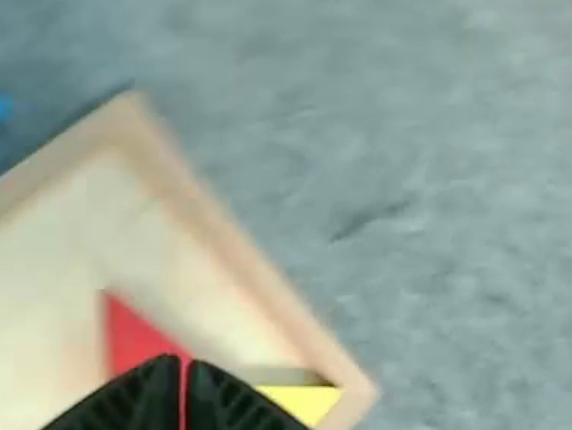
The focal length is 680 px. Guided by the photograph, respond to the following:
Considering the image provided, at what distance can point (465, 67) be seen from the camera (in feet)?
0.873

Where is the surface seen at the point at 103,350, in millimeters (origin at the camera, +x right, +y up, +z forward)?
(-51, -38, 186)

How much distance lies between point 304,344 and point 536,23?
17.0 cm

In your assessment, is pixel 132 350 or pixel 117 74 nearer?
pixel 132 350

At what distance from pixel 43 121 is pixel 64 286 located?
0.164 feet

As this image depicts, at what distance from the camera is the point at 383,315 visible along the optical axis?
0.225 meters

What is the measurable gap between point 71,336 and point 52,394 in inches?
0.64

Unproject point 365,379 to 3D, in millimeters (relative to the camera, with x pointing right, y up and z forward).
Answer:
(24, -50, 207)

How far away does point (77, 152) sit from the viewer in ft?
0.632

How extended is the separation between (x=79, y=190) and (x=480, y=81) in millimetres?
157

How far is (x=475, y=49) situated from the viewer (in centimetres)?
27.1

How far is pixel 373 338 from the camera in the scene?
0.221 metres

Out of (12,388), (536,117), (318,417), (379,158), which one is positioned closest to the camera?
(12,388)

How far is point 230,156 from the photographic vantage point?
219mm

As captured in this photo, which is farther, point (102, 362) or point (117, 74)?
point (117, 74)

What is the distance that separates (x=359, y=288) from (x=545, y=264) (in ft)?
0.251

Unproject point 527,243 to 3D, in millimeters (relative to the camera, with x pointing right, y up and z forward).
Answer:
(87, -10, 256)

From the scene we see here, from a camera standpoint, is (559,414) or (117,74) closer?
(117,74)

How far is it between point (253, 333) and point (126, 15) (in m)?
0.108

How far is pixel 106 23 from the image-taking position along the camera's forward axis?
0.214 m

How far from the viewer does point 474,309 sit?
239mm

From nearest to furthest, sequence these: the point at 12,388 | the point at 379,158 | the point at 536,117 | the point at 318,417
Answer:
the point at 12,388 < the point at 318,417 < the point at 379,158 < the point at 536,117

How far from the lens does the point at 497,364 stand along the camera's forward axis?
0.237 metres
